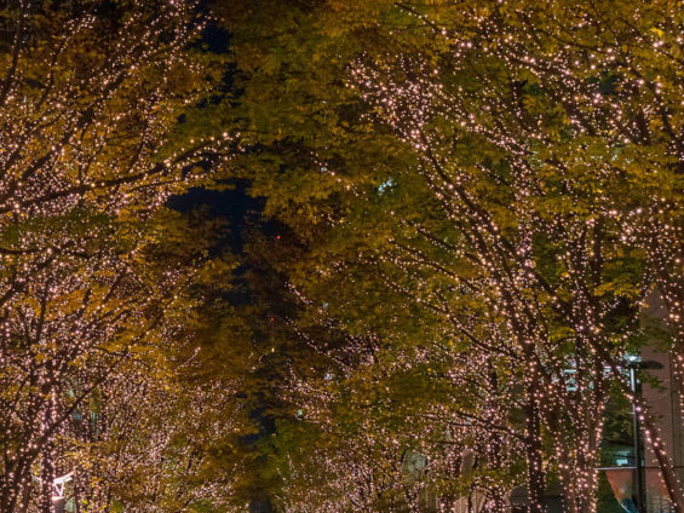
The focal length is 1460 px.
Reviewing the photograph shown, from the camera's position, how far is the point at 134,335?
92.3ft

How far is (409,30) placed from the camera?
19.7 metres

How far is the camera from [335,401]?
130 feet

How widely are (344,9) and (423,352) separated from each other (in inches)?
516

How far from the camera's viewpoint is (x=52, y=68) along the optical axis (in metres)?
18.7

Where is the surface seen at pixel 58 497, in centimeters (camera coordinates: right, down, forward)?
(-598, 510, 3046)

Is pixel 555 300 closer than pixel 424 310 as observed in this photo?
Yes

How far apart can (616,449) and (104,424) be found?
19.6 meters

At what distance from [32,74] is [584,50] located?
30.0 feet

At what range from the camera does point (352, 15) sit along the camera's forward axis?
20.0 metres

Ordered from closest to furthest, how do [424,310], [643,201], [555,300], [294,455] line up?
[643,201]
[555,300]
[424,310]
[294,455]

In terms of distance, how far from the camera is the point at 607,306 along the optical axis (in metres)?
24.3

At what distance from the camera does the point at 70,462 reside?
3419 cm

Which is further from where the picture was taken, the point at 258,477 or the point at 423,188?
the point at 258,477

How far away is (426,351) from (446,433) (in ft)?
26.8

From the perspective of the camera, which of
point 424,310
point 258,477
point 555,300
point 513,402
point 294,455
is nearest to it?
point 555,300

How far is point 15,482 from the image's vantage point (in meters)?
23.5

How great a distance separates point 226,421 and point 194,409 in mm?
4730

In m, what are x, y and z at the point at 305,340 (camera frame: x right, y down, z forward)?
(-1.10, 2.54, 44.08)

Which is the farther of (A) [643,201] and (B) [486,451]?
(B) [486,451]

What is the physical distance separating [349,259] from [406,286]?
3.63m

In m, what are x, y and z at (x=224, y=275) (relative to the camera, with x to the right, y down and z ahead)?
(-2.68, 0.43, 33.14)

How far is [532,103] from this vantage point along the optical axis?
20.8 metres
